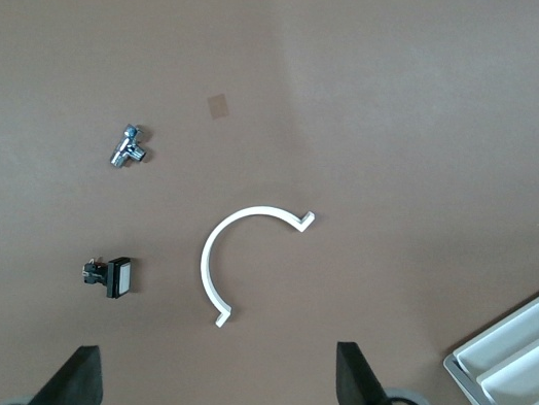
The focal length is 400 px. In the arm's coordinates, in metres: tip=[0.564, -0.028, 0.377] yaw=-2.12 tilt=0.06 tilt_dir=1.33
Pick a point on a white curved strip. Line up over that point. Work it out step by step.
White curved strip: at (300, 225)
Where the gripper would land: (253, 217)
Gap right in the image ≈ 0.062 m
Gap up in the image ≈ -0.008 m
Image right, in the arm's axes = (cos(yaw), sin(yaw)) = (cos(-2.12), sin(-2.12)) = (-0.522, -0.853)
Image up, in the arm's axes = (-sin(yaw), cos(yaw)) = (0.853, -0.522)
Move = gap right · image right + gap up · image up = 0.062 · (-0.522, -0.853) + (-0.008) · (0.853, -0.522) = (-0.039, -0.049) m
New position = tip + move = (0.564, -0.028) + (-0.039, -0.049) = (0.525, -0.077) m
Length of the move = √((-0.039)² + (-0.049)²) = 0.063 m
Already lined up (within 0.02 m)? 0.063 ≥ 0.02, so no
